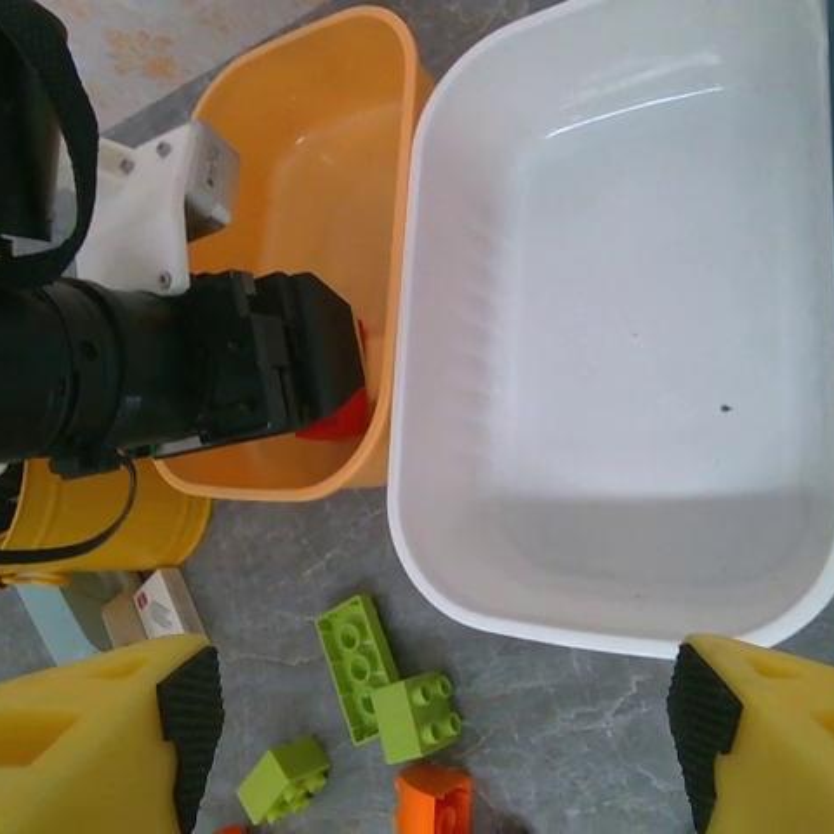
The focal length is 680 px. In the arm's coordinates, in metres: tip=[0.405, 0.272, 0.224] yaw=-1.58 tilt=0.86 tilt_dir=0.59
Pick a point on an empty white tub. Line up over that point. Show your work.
Empty white tub: pixel (626, 313)
Spot straight below the gripper: (719, 605)
Error right in the picture ≈ -0.032 m
Error up in the picture ≈ 0.123 m
Picture right, in the arm's axes = (cos(yaw), sin(yaw)) = (cos(-1.58), sin(-1.58)) = (-0.009, -1.000)
Picture up, in the arm's axes = (-sin(yaw), cos(yaw)) = (1.000, -0.009)
Move = error right · picture right + error up · picture up = -0.032 · (-0.009, -1.000) + 0.123 · (1.000, -0.009) = (0.123, 0.031) m
Goal = tip + move = (0.405, 0.272) + (0.123, 0.031) = (0.528, 0.303) m
Distance to move = √(0.123² + 0.031²) = 0.127 m
Lined up to begin with (within 0.02 m)? 0.127 ≥ 0.02, so no
